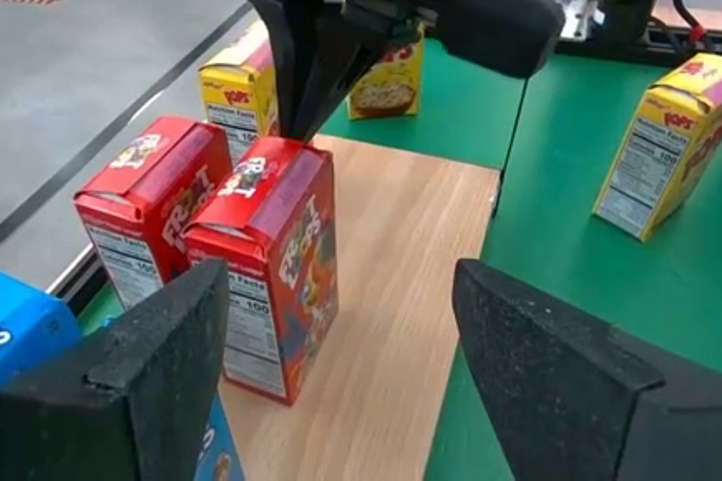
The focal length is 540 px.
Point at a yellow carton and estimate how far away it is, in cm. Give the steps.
Location: (689, 108)
Opposite edges: (620, 228), (717, 57)
Size in the image = √((717 - 620)² + (228 - 57)²) = 197 px
Physical size ≈ 13.7 cm
Depth = focal length × physical size / size in the image = 540 × 13.7 / 197 = 37.6 cm
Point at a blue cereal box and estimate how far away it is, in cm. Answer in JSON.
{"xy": [2, 325], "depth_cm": 18.9}
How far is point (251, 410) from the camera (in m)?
0.29
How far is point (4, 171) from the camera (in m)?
2.03
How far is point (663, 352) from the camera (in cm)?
6.7
